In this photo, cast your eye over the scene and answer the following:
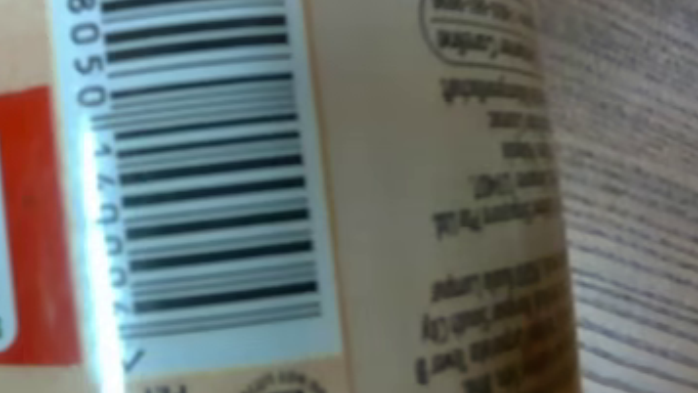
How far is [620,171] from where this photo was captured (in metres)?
0.177

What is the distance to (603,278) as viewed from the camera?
0.196 metres

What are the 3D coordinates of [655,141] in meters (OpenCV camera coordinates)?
(0.078, -0.014, 0.173)

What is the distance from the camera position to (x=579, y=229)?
0.609 ft

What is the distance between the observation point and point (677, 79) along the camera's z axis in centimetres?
16.5

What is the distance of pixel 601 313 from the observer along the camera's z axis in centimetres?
20.3

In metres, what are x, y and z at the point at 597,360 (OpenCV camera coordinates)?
(0.078, 0.053, 0.214)

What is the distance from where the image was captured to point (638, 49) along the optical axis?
16.0 cm

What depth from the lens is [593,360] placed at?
0.214 meters

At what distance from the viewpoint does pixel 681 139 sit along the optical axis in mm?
173

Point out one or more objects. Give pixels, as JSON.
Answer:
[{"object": "black barcode", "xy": [204, 116]}]

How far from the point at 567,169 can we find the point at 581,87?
2.3 cm
